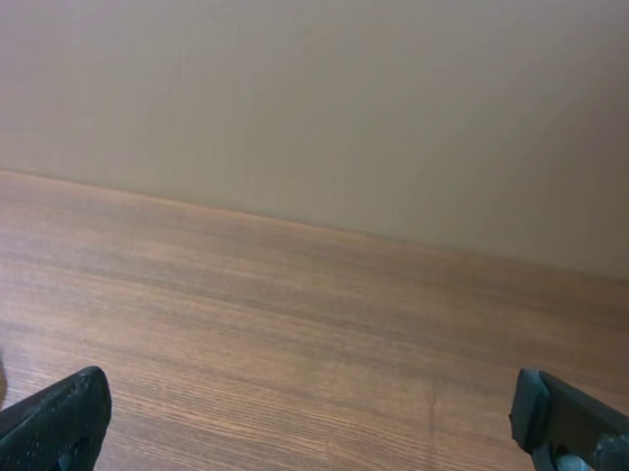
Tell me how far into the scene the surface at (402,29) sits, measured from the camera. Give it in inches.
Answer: Roughly 20.5 in.
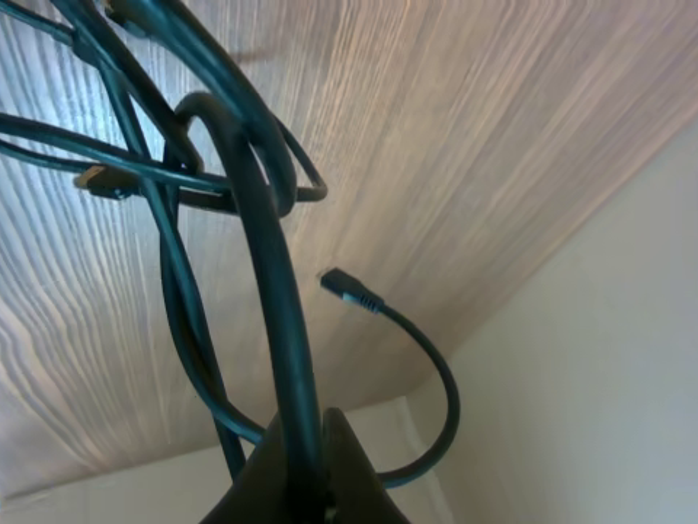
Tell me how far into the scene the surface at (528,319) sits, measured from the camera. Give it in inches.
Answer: Roughly 27.5 in.
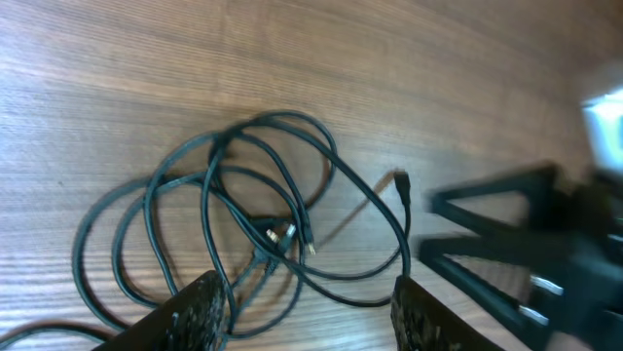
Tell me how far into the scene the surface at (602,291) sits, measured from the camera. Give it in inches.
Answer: Roughly 5.2 in.
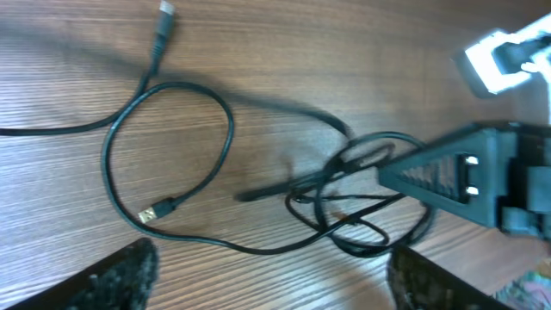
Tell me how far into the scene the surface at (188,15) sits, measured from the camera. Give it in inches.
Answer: Roughly 11.2 in.
